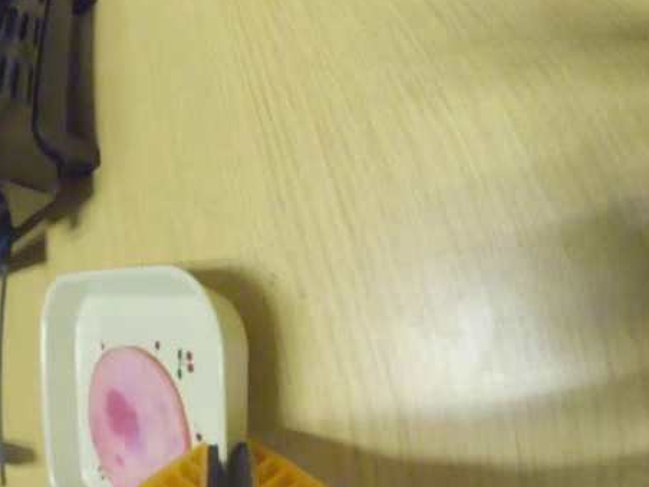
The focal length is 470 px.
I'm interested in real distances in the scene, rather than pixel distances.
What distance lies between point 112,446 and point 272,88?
0.19m

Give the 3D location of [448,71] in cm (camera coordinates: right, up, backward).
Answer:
(4.5, 6.6, -14.5)

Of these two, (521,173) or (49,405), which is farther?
(49,405)

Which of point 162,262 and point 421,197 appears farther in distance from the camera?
point 162,262

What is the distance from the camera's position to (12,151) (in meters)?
0.18

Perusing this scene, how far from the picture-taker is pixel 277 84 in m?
0.18

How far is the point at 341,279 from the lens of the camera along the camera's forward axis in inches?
6.04

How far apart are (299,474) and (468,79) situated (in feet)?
0.48

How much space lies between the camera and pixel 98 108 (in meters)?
0.25

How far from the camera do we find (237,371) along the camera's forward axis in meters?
0.14

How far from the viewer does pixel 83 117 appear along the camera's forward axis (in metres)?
0.25

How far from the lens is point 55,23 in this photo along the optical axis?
238mm

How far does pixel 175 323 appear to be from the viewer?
0.547 feet

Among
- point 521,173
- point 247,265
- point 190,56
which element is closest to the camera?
point 521,173

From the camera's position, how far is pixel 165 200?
0.20 metres

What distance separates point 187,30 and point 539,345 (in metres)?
0.23

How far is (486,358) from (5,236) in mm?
260

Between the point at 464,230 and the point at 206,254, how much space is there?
0.10 metres

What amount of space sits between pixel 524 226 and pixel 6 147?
0.22 m

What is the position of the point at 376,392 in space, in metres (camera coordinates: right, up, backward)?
(0.018, -0.053, -0.139)

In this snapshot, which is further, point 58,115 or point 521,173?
point 58,115

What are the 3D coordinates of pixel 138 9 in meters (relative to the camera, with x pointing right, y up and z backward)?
(-0.110, 0.177, -0.248)

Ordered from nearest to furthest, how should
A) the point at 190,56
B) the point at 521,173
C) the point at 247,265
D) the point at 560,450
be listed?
the point at 560,450 < the point at 521,173 < the point at 247,265 < the point at 190,56
